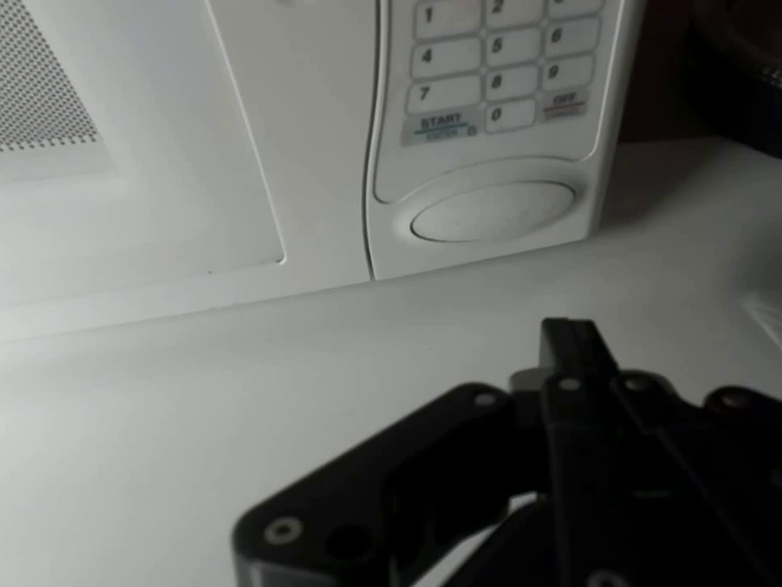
How far away does the large oval button sit from the point where this was shot? 0.229 m
